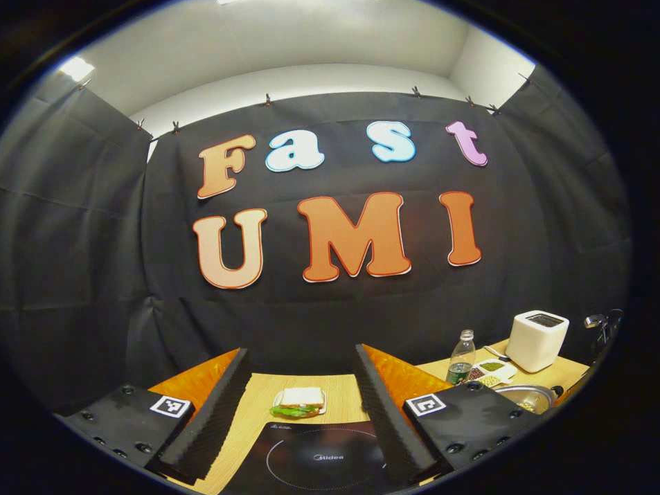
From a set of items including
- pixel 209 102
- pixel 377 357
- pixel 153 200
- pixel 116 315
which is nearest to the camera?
pixel 377 357

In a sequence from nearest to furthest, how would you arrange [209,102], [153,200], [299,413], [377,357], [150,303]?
[377,357], [299,413], [150,303], [153,200], [209,102]

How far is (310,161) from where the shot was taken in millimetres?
730

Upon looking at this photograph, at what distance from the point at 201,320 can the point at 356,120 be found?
1.085 metres

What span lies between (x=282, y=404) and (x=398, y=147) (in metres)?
0.965

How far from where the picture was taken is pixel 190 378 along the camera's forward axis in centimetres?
7.5

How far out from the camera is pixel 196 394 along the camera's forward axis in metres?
0.062

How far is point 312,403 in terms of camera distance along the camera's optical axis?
38.5 cm

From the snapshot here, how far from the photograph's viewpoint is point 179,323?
64.9cm

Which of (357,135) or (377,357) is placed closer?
(377,357)

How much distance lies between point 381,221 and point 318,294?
1.083 ft

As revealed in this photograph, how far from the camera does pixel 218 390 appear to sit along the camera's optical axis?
0.231ft

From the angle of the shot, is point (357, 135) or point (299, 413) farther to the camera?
point (357, 135)

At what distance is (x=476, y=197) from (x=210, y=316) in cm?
111.5

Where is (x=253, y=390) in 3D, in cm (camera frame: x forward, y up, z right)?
(47.2, -46.6, -19.9)

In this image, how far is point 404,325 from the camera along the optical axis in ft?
2.139

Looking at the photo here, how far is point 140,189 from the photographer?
0.682 m

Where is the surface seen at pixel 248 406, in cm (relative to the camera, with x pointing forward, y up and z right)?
(37.9, -45.6, -18.2)

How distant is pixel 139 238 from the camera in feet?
2.038

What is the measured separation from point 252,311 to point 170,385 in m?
0.670

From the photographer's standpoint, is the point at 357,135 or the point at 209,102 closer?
the point at 357,135

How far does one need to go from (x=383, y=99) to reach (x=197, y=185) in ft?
3.058

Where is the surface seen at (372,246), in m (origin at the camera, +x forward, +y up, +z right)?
(0.676, 0.002, 0.135)
